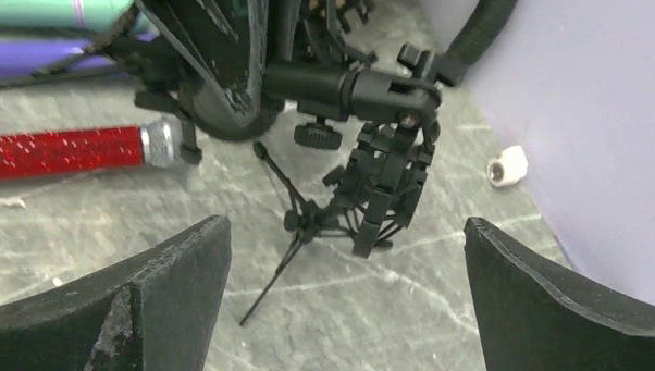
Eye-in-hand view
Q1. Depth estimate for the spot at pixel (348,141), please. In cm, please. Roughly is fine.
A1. roughly 59 cm

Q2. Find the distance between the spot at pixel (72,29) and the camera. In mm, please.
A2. roughly 495 mm

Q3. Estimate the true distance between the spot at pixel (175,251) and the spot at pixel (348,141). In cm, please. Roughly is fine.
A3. roughly 48 cm

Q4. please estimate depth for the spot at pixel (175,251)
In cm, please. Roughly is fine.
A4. roughly 11 cm

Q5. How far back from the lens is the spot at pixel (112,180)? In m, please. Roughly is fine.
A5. roughly 0.47 m

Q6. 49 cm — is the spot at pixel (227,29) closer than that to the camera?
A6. yes

